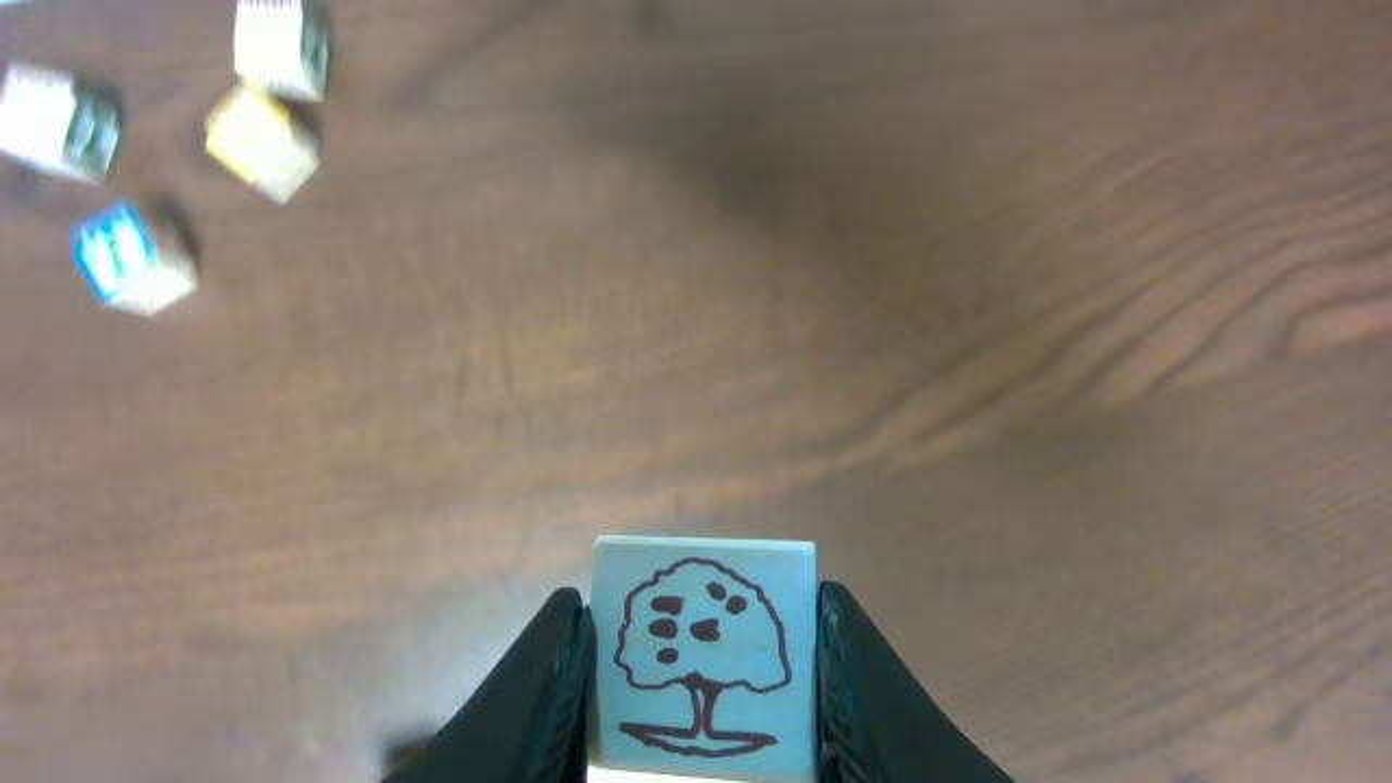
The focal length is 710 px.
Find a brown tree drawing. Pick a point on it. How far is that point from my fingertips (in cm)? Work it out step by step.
Where the fingertips would meet: at (687, 647), depth ≈ 9.5 cm
Brown tree drawing: at (703, 640), depth ≈ 8.7 cm
Forward = object depth - fingertip depth = 8.7 - 9.5 = -0.8 cm
Right of the fingertips ≈ 0.2 cm
Down from the fingertips ≈ -0.4 cm
Distance = √(forward² + right² + down²) = √((-0.8)² + 0.2² + (-0.4)²) = 0.9 cm
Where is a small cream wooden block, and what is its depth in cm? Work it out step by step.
Pixel: (264, 144)
Edges: (234, 173), (288, 113)
Size in the image = √((288 - 234)² + (173 - 113)²) = 81 px
True size ≈ 3.8 cm
Depth = focal length × true size / size in the image = 710 × 3.8 / 81 = 33.3 cm
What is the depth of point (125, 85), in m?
0.360
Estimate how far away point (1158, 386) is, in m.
0.358
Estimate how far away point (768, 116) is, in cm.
36.7
